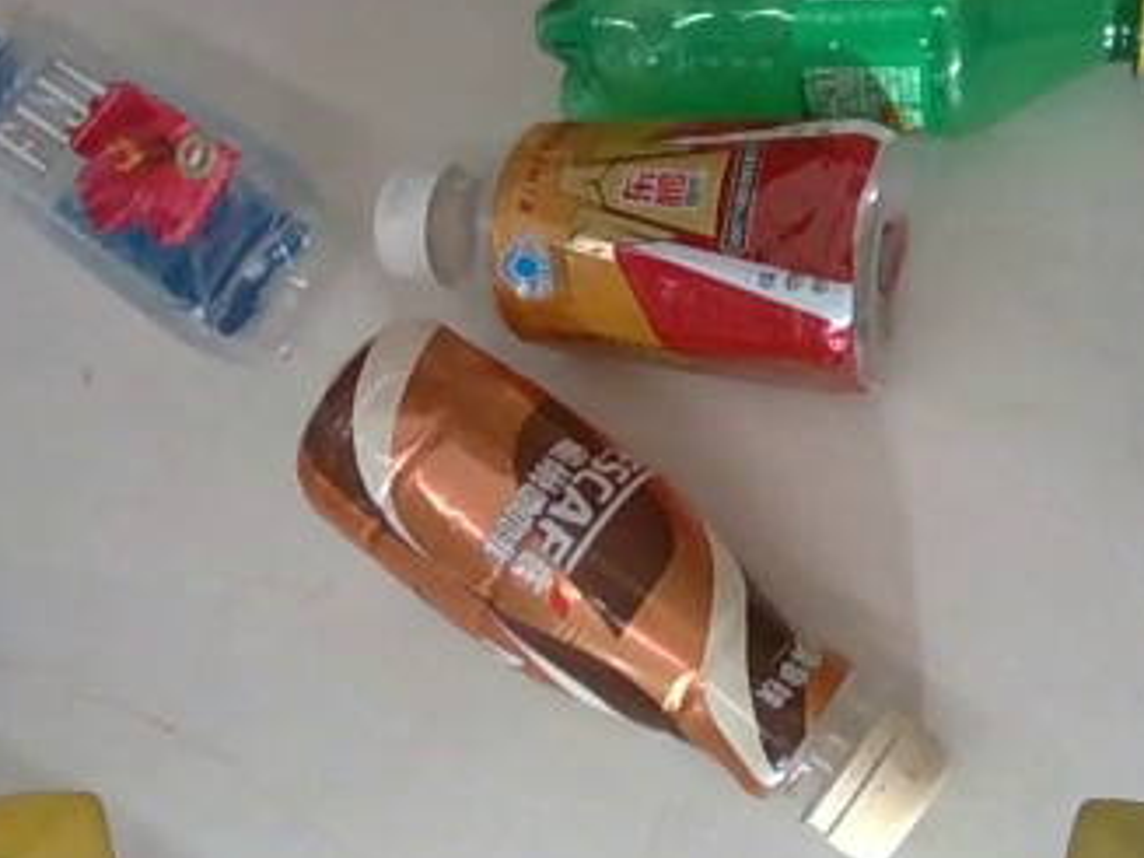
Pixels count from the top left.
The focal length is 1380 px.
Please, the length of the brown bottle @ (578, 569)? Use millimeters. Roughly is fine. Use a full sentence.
The physical length of the brown bottle @ (578, 569) comes to roughly 163 mm.
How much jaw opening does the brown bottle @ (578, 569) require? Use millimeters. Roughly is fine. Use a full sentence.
The true width of the brown bottle @ (578, 569) is 50 mm.
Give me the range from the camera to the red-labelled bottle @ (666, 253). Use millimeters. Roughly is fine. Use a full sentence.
The distance between the camera and the red-labelled bottle @ (666, 253) comes out to 313 mm.
